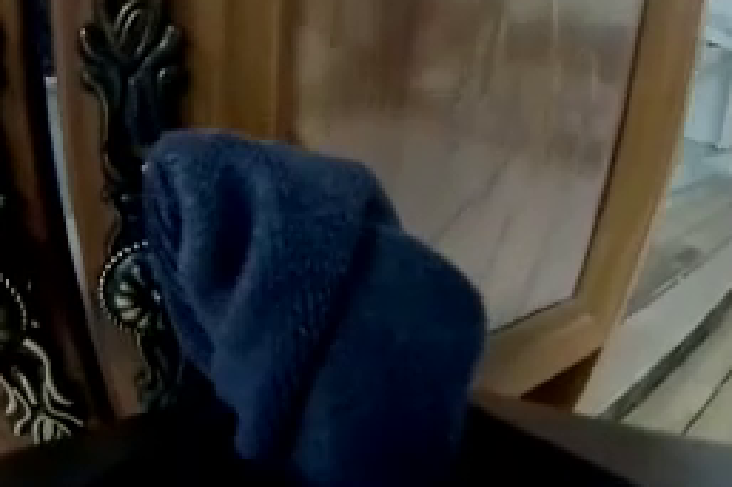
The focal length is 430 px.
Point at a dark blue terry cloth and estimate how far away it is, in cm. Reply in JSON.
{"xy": [340, 340], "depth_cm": 7.2}
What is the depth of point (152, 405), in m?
0.108
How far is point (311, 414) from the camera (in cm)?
6.9
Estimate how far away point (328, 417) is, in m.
0.069
